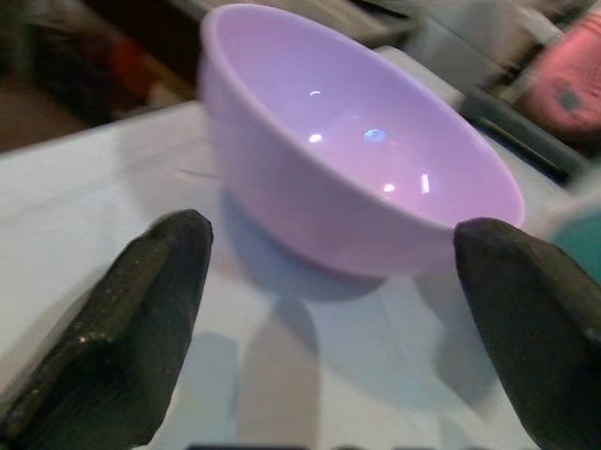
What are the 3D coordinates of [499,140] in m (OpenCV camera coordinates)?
(0.230, -0.093, 0.445)

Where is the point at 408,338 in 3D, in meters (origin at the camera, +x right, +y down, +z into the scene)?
(0.044, 0.050, 0.158)

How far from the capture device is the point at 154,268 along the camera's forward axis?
0.219 feet

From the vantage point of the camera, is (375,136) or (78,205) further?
(375,136)

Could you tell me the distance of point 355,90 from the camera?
0.213 metres

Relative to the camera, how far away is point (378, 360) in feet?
0.475

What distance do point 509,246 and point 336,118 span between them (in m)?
0.154

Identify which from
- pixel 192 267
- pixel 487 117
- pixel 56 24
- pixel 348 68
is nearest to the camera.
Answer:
pixel 192 267

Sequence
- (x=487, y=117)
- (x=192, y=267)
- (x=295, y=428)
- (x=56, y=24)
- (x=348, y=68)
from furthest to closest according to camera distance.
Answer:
(x=56, y=24) → (x=487, y=117) → (x=348, y=68) → (x=295, y=428) → (x=192, y=267)

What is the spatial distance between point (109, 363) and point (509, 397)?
0.077m

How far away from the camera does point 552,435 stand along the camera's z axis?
6.5cm

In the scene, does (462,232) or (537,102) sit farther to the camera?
(537,102)

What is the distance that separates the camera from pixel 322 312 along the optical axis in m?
0.148

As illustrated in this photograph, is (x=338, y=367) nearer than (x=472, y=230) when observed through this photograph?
No

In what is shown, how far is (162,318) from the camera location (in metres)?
0.067

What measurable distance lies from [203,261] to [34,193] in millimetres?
79

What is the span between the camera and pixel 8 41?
0.999 meters

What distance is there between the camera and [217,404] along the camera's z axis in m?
0.107

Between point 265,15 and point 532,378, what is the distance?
0.542 feet

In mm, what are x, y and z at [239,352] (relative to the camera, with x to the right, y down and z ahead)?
(-20, 43, 122)

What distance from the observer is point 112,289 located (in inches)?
2.43

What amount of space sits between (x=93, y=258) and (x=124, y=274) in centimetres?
6.9
